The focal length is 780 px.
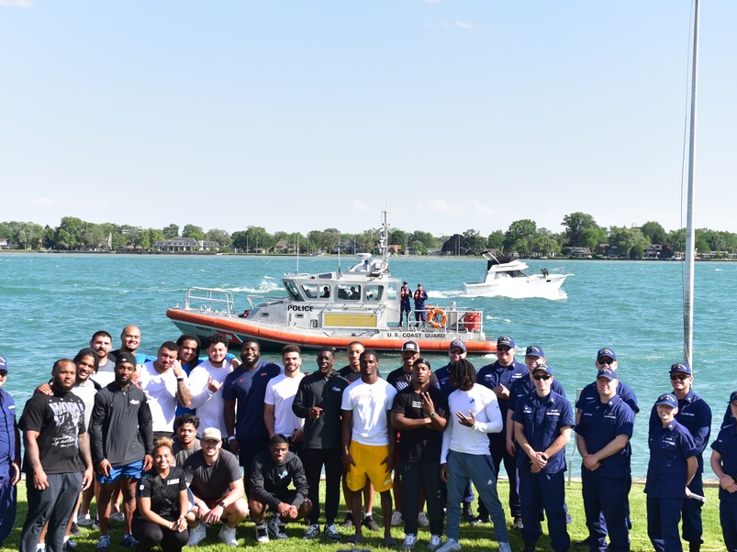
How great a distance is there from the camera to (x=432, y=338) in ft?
75.9

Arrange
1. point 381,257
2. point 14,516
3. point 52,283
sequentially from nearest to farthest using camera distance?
point 14,516
point 381,257
point 52,283

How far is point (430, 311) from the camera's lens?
77.5 feet

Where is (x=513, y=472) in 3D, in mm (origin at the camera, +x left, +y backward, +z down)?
(-1388, -7534, 1888)

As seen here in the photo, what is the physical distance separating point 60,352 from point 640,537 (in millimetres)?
24911

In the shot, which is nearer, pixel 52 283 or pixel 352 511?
pixel 352 511

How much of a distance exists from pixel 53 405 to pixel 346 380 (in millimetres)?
2433

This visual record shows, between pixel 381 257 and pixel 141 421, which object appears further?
pixel 381 257

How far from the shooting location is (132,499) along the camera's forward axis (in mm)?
6345

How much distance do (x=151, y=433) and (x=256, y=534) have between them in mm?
1222

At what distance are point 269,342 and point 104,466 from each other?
17.2m

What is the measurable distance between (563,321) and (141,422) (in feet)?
133

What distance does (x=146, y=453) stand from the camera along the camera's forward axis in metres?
6.35

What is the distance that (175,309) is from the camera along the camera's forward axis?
2483cm

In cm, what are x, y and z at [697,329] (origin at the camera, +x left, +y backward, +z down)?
(-1734, -4176, 283)

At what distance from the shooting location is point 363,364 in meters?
6.54

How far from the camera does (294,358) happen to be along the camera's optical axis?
22.8ft

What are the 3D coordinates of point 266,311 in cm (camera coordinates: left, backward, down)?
(315, -2404, 110)

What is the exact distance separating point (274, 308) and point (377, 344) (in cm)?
341

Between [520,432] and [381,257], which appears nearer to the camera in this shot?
[520,432]

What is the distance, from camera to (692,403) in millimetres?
6330

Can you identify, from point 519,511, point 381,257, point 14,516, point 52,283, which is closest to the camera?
point 14,516

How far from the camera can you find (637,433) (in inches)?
584
